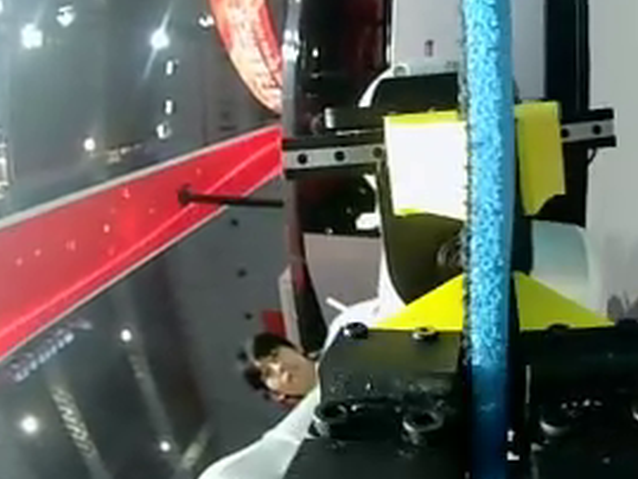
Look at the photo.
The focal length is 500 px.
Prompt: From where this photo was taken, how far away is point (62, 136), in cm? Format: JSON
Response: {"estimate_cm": 530}

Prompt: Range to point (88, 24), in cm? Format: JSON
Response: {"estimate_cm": 516}

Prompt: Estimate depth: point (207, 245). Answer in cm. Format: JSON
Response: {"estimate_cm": 678}

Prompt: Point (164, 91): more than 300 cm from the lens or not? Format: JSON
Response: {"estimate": true}

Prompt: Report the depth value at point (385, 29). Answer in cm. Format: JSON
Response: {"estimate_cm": 251}

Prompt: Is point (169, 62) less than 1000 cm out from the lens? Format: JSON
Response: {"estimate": true}

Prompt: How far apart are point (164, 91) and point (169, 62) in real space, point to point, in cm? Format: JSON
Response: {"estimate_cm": 37}

